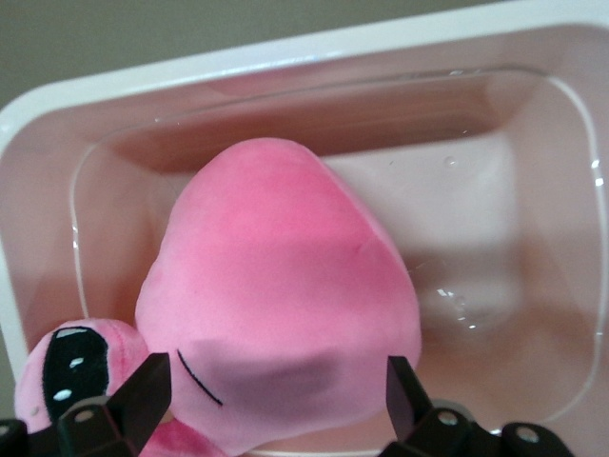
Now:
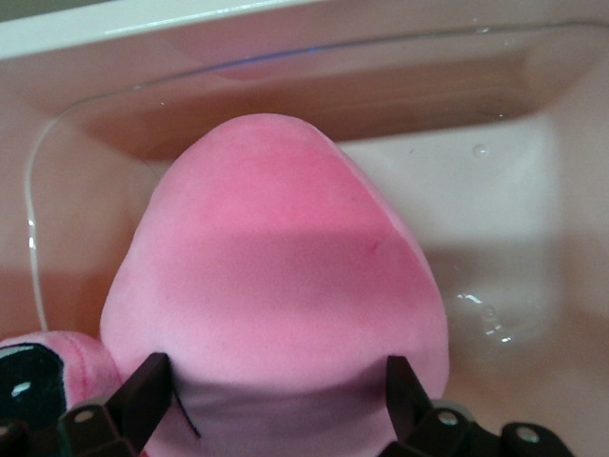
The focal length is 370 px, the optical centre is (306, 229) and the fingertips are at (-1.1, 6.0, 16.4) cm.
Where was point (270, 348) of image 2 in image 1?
[278, 329]
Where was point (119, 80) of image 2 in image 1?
[145, 115]
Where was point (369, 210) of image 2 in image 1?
[353, 219]
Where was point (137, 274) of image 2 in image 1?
[169, 274]
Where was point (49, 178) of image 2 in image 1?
[87, 191]
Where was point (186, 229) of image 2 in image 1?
[208, 238]
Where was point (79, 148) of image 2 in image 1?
[111, 165]
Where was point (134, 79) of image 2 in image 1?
[157, 114]
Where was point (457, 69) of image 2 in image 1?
[426, 94]
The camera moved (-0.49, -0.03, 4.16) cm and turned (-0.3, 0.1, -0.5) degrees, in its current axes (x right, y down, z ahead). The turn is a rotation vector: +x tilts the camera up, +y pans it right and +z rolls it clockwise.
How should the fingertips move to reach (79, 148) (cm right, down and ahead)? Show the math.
Match in image 1: (111, 165)
Lens distortion: small
With the camera's turn undone = (111, 165) rotated by (0.3, -0.1, 0.5) degrees = (111, 161)
Disparity in x = 111 − 79 = 32 px
Pixels from centre = 111 − 306 = -195 px
Depth = (focal length × move right − pixels from centre × move ahead) / disparity = (370 × (-0.49) − (-195) × 4.16) / 32 = (-181.3 − (-811.2)) / 32 = 629.9 / 32 = 19.7 cm
Right of the camera ≈ -12.3 cm
Down from the camera ≈ -4.4 cm
Offset = (right, down, depth) − fingertips = (-12.3, -4.4, 19.7) − (-1.1, 6.0, 16.4) = (-11.2, -10.4, 3.3) cm
Would the fingertips close on that exact spot? no
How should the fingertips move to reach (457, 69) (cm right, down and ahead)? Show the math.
Match in image 1: (426, 94)
Lens distortion: small
With the camera's turn undone = (426, 94) rotated by (0.3, -0.1, 0.5) degrees = (427, 93)
Disparity in x = 427 − 457 = -30 px
Pixels from centre = 427 − 306 = 121 px
Depth = (focal length × move right − pixels from centre × move ahead) / disparity = (370 × (-0.49) − 121 × 4.16) / (-30) = (-181.3 − 503.36) / (-30) = -684.66 / (-30) = 22.8 cm
Right of the camera ≈ 9.4 cm
Down from the camera ≈ -10.0 cm
Offset = (right, down, depth) − fingertips = (9.4, -10.0, 22.8) − (-1.1, 6.0, 16.4) = (10.5, -16.0, 6.4) cm
Would the fingertips close on that exact spot? no
